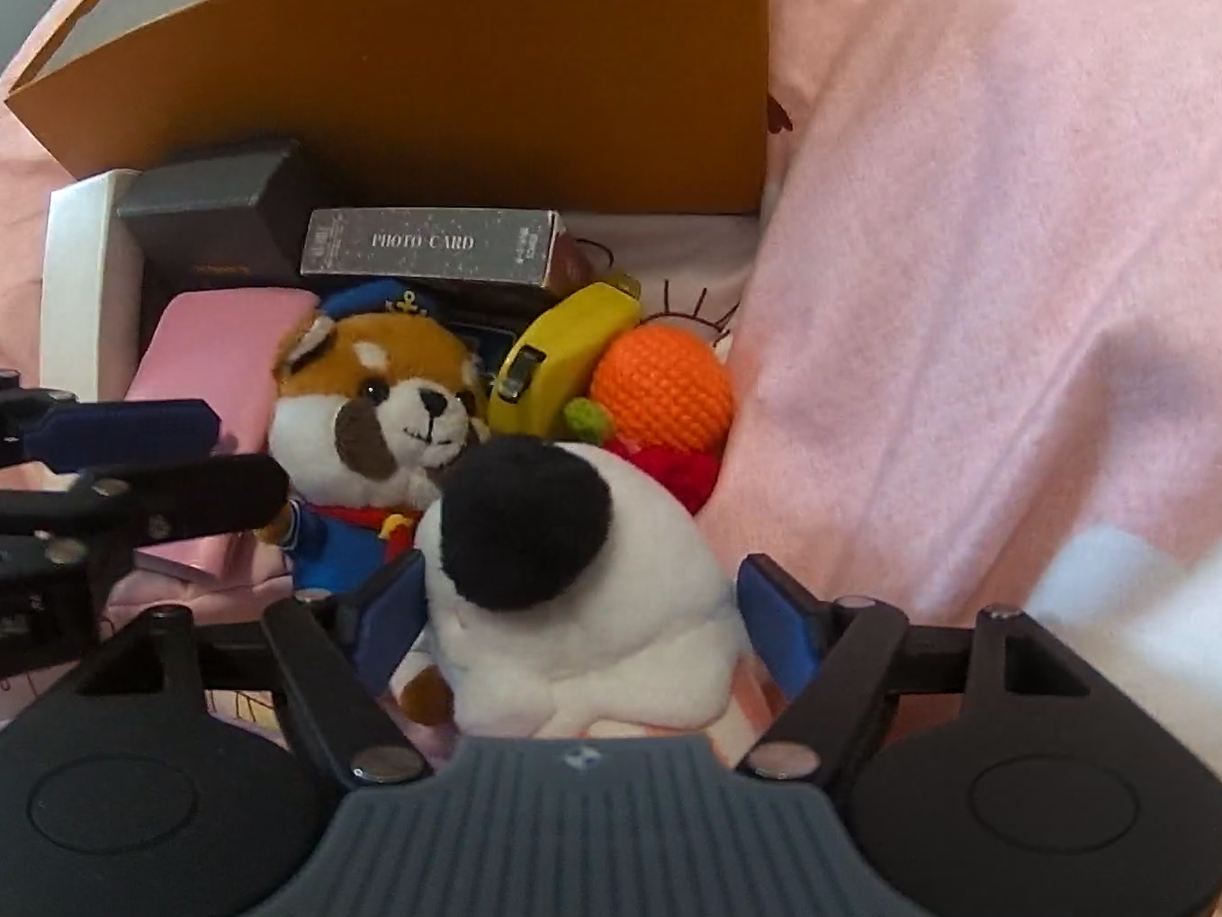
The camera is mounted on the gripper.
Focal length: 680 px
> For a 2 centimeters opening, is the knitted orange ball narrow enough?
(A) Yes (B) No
B
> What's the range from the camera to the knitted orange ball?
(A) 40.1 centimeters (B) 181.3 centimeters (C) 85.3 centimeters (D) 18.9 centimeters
D
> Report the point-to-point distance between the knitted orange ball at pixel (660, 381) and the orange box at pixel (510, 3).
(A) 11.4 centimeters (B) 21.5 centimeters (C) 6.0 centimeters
A
